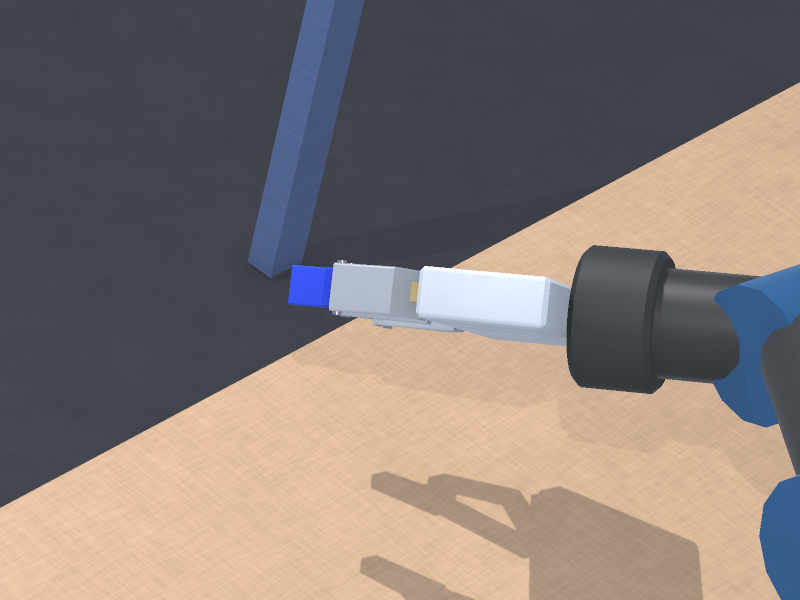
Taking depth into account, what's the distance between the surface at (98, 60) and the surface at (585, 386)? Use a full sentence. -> The 3D distance between the surface at (98, 60) and the surface at (585, 386) comes to 1.98 meters.
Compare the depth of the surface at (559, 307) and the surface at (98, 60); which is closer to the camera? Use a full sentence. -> Out of the surface at (559, 307) and the surface at (98, 60), closest to the camera is the surface at (559, 307).
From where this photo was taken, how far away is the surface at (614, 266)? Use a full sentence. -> The image puts the surface at (614, 266) at a depth of 1.63 meters.
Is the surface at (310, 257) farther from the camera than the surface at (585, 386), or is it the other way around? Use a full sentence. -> Ranking the surface at (310, 257) and the surface at (585, 386) by depth, the farther comes out as the surface at (310, 257).
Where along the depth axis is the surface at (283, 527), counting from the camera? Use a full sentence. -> The surface at (283, 527) has a depth from the camera of 1.70 meters.
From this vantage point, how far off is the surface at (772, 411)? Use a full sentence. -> In camera coordinates, the surface at (772, 411) has a depth of 1.61 meters.
